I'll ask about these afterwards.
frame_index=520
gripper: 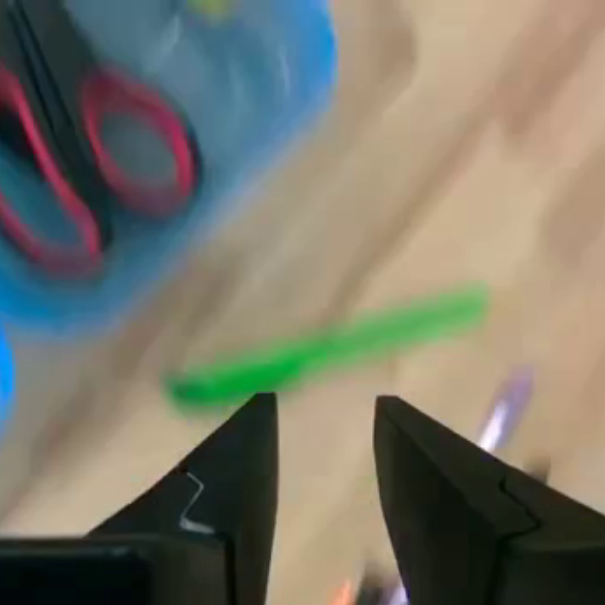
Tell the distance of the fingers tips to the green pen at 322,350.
12.9 cm

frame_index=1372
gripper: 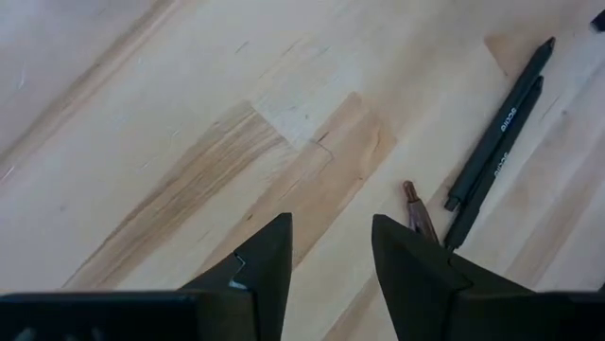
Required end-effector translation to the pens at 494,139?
12.1 cm to the right, 0.6 cm up, 11.1 cm forward

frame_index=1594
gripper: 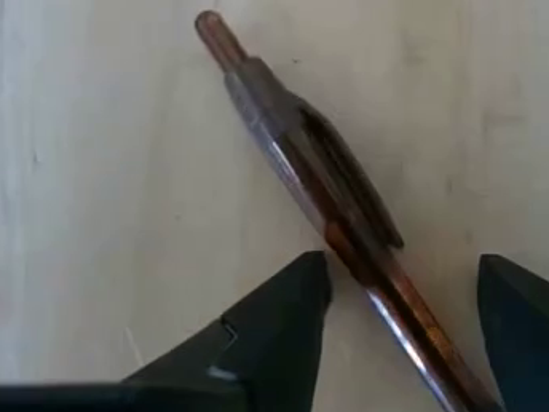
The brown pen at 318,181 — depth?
9.9 cm

